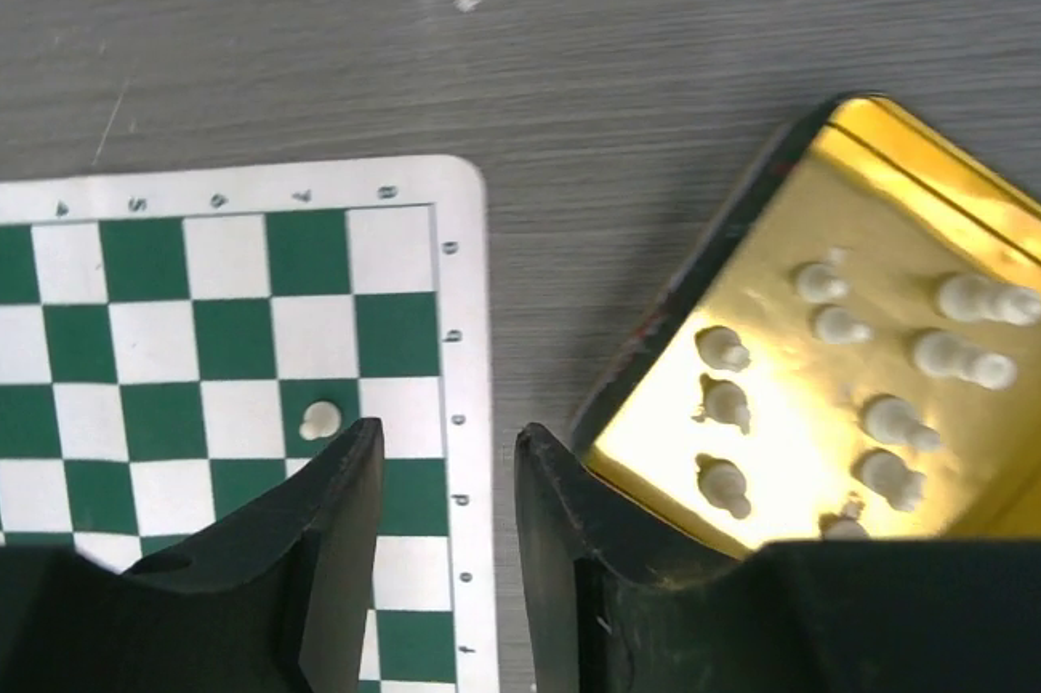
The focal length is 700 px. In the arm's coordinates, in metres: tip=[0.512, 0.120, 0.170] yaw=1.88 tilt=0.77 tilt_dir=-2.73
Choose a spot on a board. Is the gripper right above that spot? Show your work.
Board: pixel (167, 304)
Going straight down, the gripper lands at: (482, 356)
Offset right in the picture: about -0.142 m
Offset up in the picture: about 0.022 m
Picture right, in the arm's axes = (cos(yaw), sin(yaw)) = (cos(1.88), sin(1.88)) = (-0.304, 0.953)
Picture up, in the arm's axes = (-sin(yaw), cos(yaw)) = (-0.953, -0.304)
Move = offset right * picture right + offset up * picture up = -0.142 * (-0.304, 0.953) + 0.022 * (-0.953, -0.304) = (0.022, -0.142) m
Target = tip + move = (0.512, 0.120) + (0.022, -0.142) = (0.534, -0.022) m
Length of the move = sqrt(0.022^2 + (-0.142)^2) = 0.144 m
Lined up (within 0.02 m)? 0.144 >= 0.02, so no
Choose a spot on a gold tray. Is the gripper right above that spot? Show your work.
Gold tray: pixel (864, 196)
Going straight down, the gripper lands at: (482, 356)
Offset right in the picture: about 0.151 m
Offset up in the picture: about 0.066 m
Picture right, in the arm's axes = (cos(yaw), sin(yaw)) = (cos(1.88), sin(1.88)) = (-0.304, 0.953)
Picture up, in the arm's axes = (-sin(yaw), cos(yaw)) = (-0.953, -0.304)
Move = offset right * picture right + offset up * picture up = 0.151 * (-0.304, 0.953) + 0.066 * (-0.953, -0.304) = (-0.109, 0.124) m
Target = tip + move = (0.512, 0.120) + (-0.109, 0.124) = (0.403, 0.244) m
Length of the move = sqrt((-0.109)^2 + 0.124^2) = 0.165 m
Lined up (within 0.02 m)? 0.165 >= 0.02, so no
